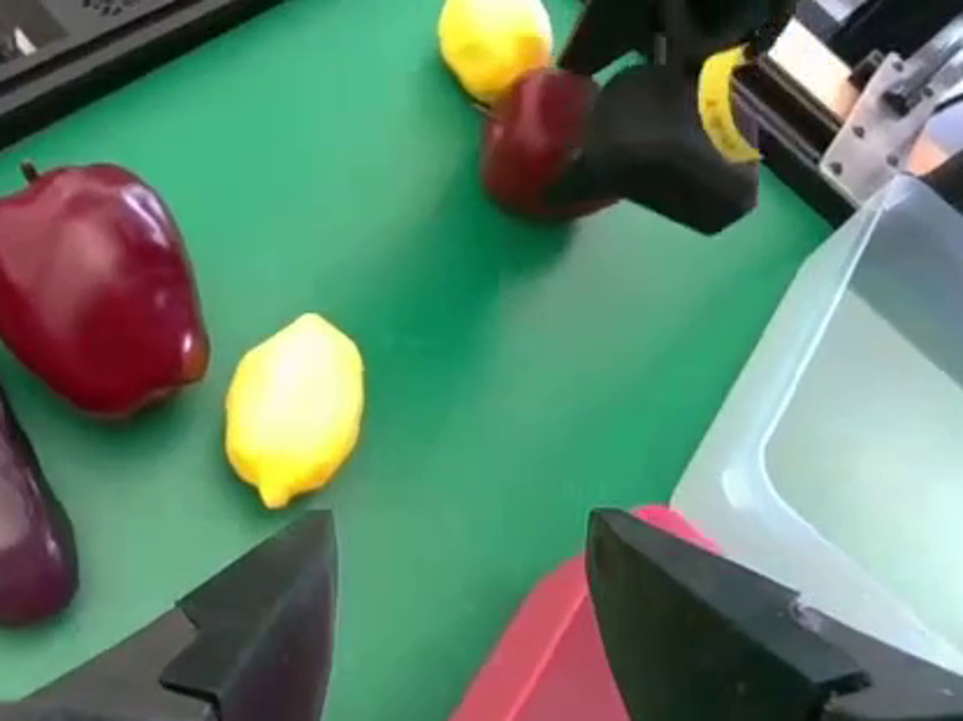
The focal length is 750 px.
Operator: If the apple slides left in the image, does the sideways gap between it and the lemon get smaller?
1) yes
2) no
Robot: 2
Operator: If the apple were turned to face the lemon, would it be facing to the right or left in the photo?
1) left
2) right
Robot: 2
